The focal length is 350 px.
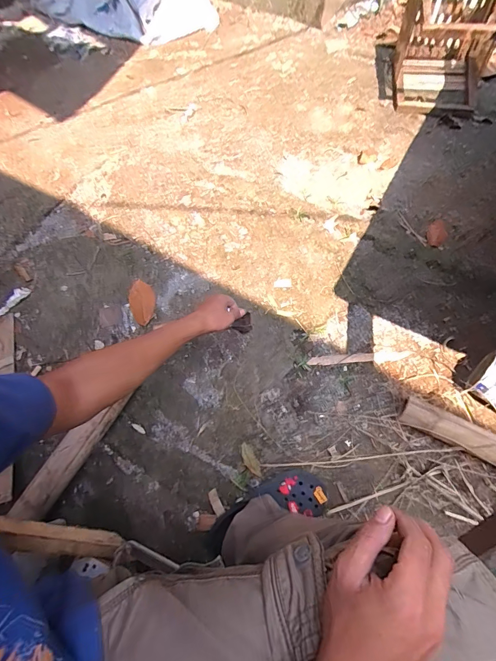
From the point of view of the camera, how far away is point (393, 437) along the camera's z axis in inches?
31.08

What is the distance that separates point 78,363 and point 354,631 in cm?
39.5

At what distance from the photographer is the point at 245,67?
1.442 m

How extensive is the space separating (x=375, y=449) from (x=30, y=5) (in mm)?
2544

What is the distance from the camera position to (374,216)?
106.4 centimetres

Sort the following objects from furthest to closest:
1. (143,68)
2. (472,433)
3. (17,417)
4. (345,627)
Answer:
(143,68) → (472,433) → (17,417) → (345,627)

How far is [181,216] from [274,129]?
0.500m

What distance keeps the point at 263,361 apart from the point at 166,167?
77.1 centimetres

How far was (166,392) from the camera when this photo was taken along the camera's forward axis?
85.2 cm

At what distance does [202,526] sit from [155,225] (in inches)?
32.90

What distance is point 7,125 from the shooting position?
134.8cm

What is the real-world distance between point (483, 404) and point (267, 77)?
1.391 meters

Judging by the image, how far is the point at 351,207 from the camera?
109.8 cm

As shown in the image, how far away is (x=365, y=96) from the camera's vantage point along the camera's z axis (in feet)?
4.373

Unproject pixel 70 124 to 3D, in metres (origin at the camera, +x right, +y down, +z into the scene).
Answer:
(-0.661, -0.767, 1.316)

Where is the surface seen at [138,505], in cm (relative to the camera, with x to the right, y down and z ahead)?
(-23.2, 37.0, 74.7)

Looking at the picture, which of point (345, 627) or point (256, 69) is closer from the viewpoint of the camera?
point (345, 627)

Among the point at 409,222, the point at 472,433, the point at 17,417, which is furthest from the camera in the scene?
the point at 409,222

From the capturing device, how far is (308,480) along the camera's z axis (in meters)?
0.725

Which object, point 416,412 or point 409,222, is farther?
point 409,222

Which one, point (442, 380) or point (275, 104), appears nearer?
point (442, 380)

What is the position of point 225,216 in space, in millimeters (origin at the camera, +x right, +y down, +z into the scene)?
(-70, -349, 1085)

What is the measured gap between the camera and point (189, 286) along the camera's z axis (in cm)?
99.5
